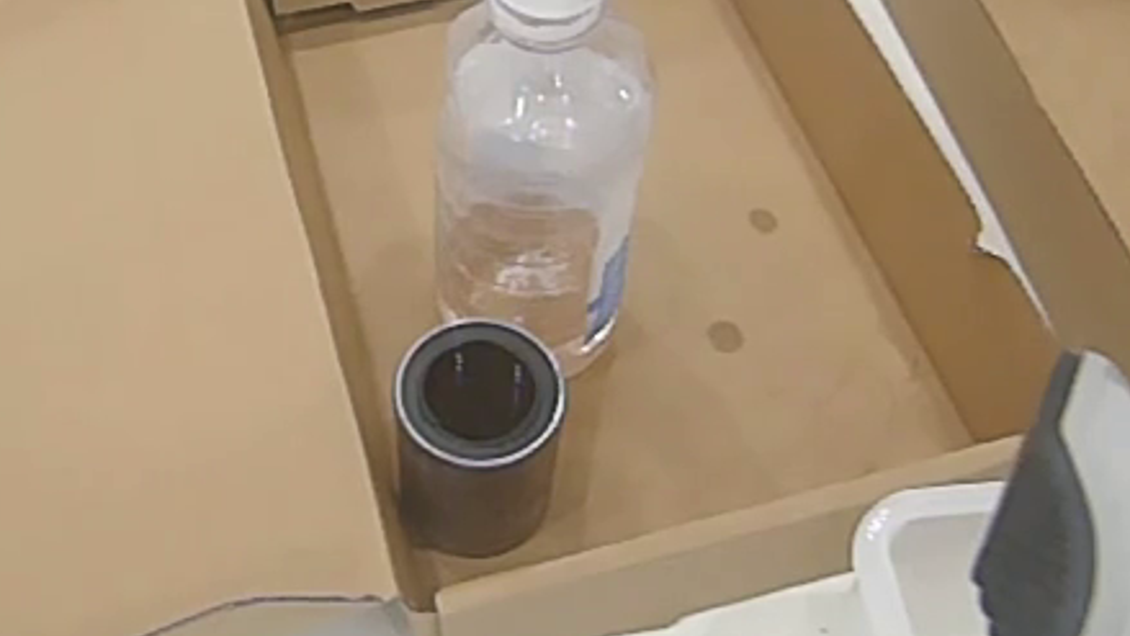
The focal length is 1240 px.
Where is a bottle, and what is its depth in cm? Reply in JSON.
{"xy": [549, 96], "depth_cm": 33.2}
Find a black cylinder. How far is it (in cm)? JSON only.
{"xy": [482, 397], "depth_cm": 38.2}
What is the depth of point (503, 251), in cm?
37.6
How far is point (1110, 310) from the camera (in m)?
0.409
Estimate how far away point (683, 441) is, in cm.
43.4
